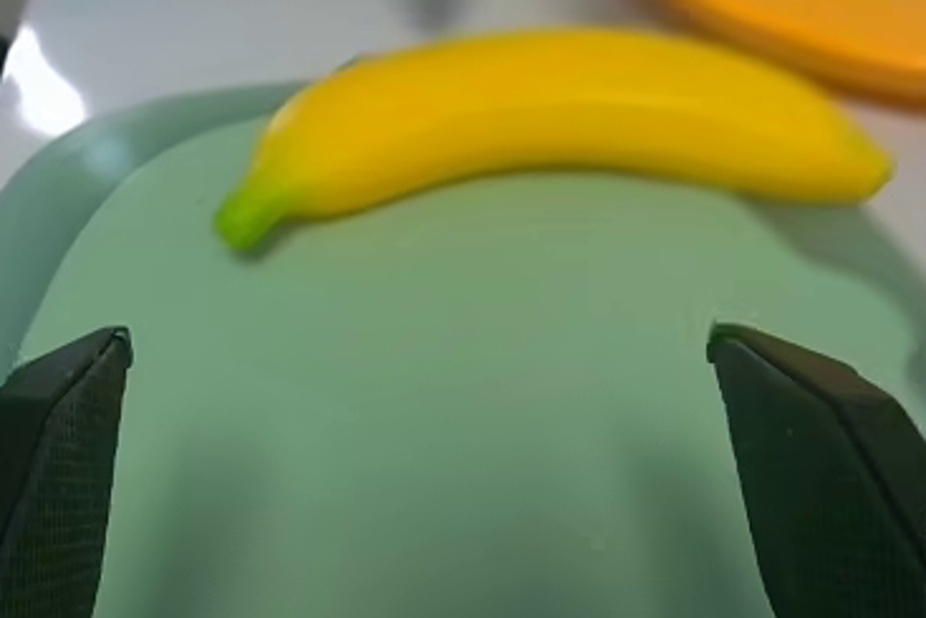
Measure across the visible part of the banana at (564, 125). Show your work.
Real size: about 14.3 cm
Edge pixels: (255, 149), (836, 105)
Size in the image = sqrt((836 - 255)^2 + (149 - 105)^2) = 583 px
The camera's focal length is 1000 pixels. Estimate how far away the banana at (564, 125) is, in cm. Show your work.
Depth = focal length * real size / size in the image = 1000 * 14.3 / 583 = 24.5 cm
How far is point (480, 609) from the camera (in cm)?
16.0
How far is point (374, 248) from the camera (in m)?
0.230
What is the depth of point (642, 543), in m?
0.169
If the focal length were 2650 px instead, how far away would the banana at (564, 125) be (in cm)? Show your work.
Depth = focal length * real size / size in the image = 2650 * 14.3 / 583 = 65.0 cm
